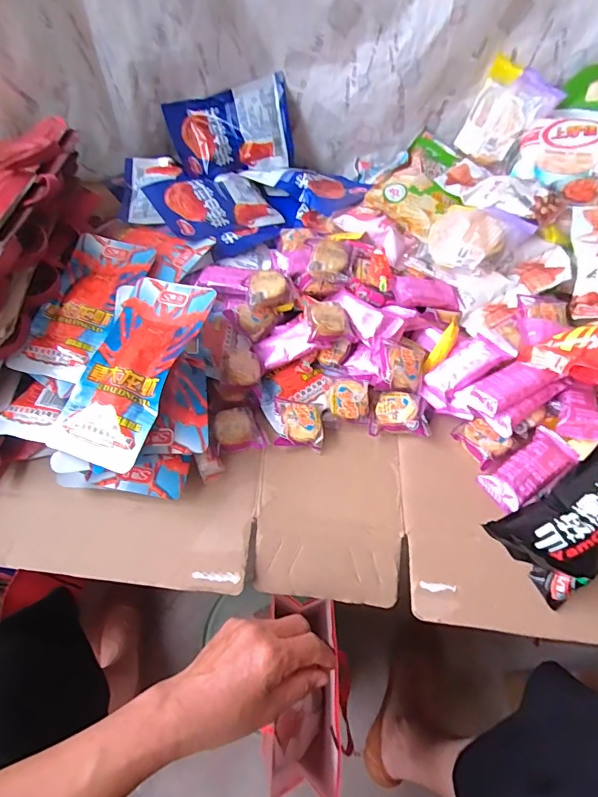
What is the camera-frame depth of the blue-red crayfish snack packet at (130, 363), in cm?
41.7
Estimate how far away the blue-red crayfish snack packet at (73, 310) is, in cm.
48.5
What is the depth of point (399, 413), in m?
0.444
